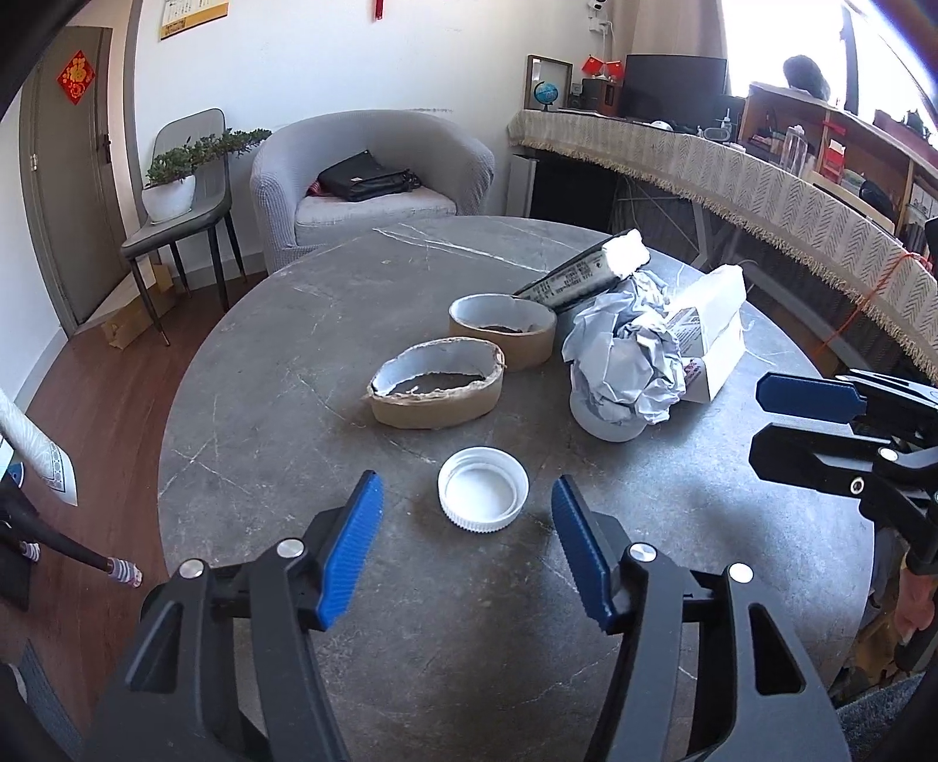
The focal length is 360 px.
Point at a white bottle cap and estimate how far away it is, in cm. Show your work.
Position in the image: (482, 497)
Opposite edges: (437, 490), (529, 490)
Span in pixels = 529 - 437 = 92 px
True span ~ 3.2 cm
Depth = focal length * true span / span in pixels = 360 * 3.2 / 92 = 12.5 cm
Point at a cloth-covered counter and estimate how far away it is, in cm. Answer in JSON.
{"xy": [733, 170], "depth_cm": 55.4}
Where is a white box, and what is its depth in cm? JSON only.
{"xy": [713, 334], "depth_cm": 14.4}
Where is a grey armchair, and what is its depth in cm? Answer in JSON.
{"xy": [391, 140], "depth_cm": 110.2}
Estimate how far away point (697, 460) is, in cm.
14.1
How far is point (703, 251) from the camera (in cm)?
95.5
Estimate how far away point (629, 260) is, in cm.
16.0
